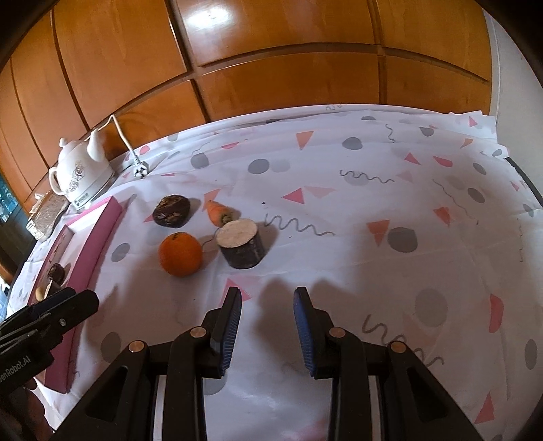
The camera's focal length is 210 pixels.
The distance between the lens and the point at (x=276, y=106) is 37.4 centimetres.
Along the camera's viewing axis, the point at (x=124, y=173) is 42.0 centimetres out.
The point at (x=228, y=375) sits 11.3 centimetres from the camera.
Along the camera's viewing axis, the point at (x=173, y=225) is 22.1 centimetres out.
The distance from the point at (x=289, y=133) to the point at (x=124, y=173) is 41.8 centimetres.
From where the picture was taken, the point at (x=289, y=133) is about 27.1 centimetres away.
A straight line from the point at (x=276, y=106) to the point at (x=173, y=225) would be 32.6 centimetres long.
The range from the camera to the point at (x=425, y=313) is 11.0 centimetres.
